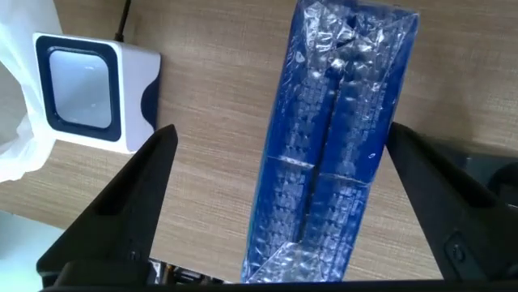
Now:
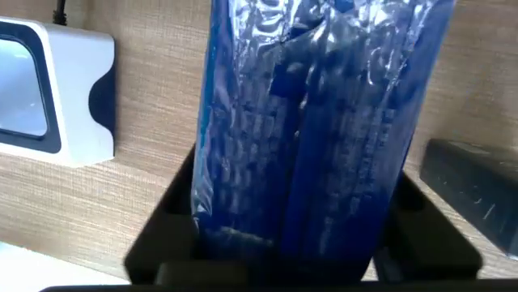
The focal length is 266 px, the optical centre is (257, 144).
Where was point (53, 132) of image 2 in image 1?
[115, 124]
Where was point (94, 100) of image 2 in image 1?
[144, 101]
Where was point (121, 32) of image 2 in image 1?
[165, 49]
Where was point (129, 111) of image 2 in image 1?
[167, 112]
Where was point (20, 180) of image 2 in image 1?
[70, 170]
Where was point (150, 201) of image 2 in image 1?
[181, 187]
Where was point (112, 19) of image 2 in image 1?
[158, 39]
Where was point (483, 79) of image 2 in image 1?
[448, 86]
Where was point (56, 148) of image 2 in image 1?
[116, 137]
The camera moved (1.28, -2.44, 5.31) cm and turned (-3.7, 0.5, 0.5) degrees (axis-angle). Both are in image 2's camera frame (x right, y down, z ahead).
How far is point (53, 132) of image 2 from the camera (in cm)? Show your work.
Match in image 1: (115, 124)
Lens distortion: small
Without the rotation = (115, 124) rotated by (3.7, -0.5, -0.5) degrees = (111, 108)
Disparity in x = 111 − 53 = 58 px
Pixels from centre = 111 − 257 = -146 px
Depth = (focal length × move right − pixels from centre × move ahead) ÷ disparity = (266 × 1.28 − (-146) × 5.31) ÷ 58 = (340.48 − (-775.26)) ÷ 58 = 1115.74 ÷ 58 = 19.2 cm
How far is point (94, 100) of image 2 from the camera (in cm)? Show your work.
Match in image 1: (144, 101)
Lens distortion: small
Without the rotation = (144, 101) rotated by (3.7, -0.5, -0.5) degrees = (139, 84)
Disparity in x = 139 − 94 = 45 px
Pixels from centre = 139 − 257 = -118 px
Depth = (focal length × move right − pixels from centre × move ahead) ÷ disparity = (266 × 1.28 − (-118) × 5.31) ÷ 45 = (340.48 − (-626.58)) ÷ 45 = 967.06 ÷ 45 = 21.5 cm
